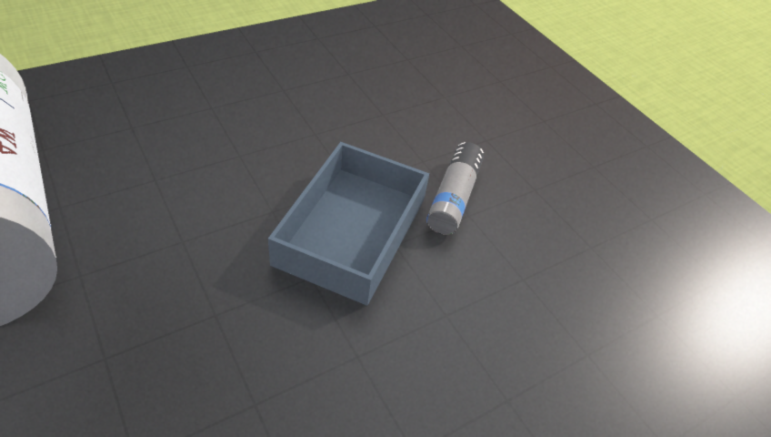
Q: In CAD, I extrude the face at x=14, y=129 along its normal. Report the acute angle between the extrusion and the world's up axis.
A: 63°
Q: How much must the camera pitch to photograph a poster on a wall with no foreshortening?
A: 48°
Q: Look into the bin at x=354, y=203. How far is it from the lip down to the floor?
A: 1.6 cm
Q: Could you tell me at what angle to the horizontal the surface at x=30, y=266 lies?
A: 90°
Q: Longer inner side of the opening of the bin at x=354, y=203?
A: 6.2 cm
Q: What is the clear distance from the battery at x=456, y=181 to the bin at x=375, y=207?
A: 0.5 cm
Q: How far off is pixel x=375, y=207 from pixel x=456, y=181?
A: 3.9 cm
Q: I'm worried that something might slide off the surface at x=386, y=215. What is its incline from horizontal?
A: 0°
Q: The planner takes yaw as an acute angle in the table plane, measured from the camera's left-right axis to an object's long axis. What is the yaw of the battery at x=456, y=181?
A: 70°
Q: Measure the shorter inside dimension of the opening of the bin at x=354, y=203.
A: 4.0 cm
